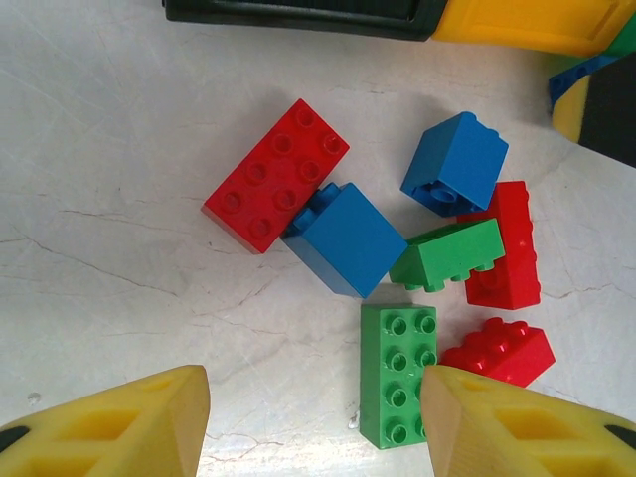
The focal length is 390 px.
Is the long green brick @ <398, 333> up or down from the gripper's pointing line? down
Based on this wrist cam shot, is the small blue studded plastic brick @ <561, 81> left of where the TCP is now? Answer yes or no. no
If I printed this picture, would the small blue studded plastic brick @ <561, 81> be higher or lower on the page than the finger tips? higher
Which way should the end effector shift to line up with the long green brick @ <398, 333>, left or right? right
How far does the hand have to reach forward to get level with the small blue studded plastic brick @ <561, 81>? 0.192 metres
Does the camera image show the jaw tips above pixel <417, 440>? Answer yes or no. yes
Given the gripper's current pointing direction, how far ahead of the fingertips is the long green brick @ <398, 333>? 0.073 metres
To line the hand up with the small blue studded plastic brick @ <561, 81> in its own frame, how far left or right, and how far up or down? right: 0.156 metres, then up: 0.055 metres
